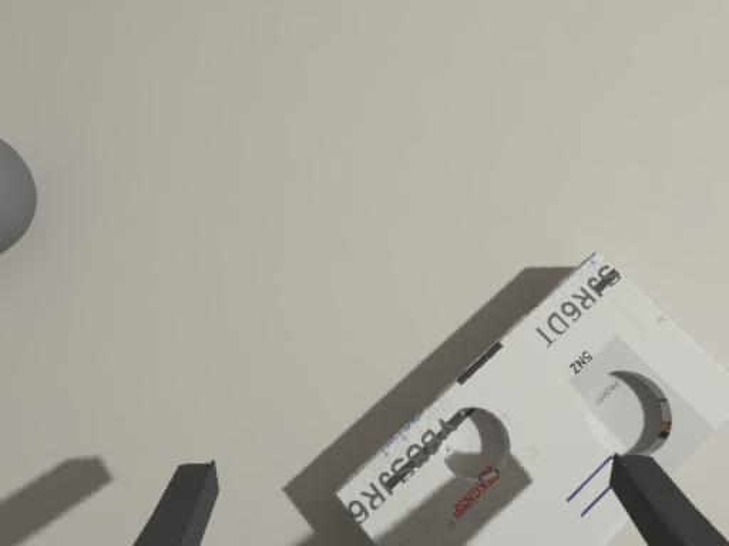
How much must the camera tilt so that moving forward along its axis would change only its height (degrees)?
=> 16 deg
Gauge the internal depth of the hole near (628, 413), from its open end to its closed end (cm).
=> 0.5 centimetres
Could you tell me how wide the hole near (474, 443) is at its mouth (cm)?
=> 1.8 centimetres
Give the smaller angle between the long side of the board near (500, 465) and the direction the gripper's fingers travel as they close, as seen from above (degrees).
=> 40 deg
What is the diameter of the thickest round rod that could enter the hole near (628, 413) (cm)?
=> 2.1 centimetres
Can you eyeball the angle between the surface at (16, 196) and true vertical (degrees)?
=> 1 deg
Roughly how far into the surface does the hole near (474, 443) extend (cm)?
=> 0.6 centimetres
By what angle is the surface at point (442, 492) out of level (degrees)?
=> 0 deg
